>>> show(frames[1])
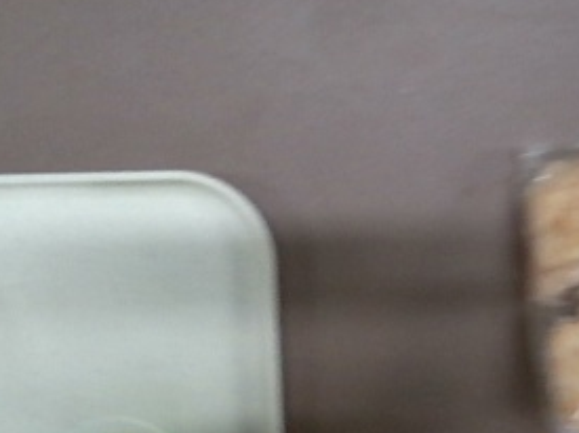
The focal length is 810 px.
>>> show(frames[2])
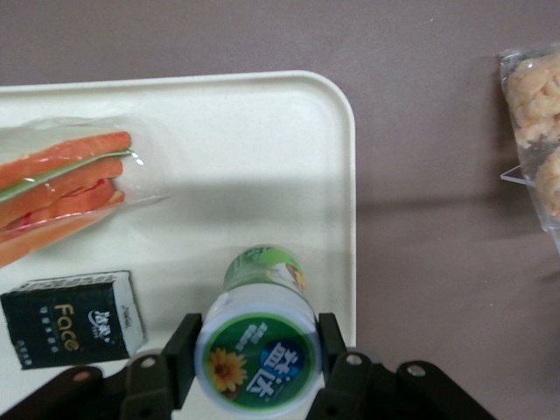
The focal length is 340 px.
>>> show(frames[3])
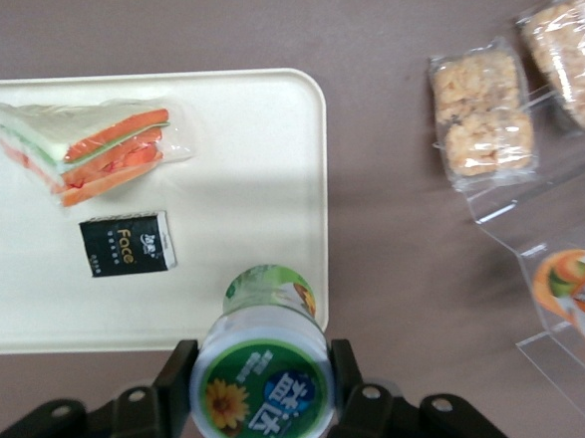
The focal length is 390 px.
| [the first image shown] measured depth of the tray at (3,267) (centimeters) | 31.6 |
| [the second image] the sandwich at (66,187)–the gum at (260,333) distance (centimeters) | 13.0 |
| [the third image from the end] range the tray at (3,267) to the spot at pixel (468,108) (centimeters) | 18.4 |
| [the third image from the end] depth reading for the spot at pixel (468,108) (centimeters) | 29.8 |
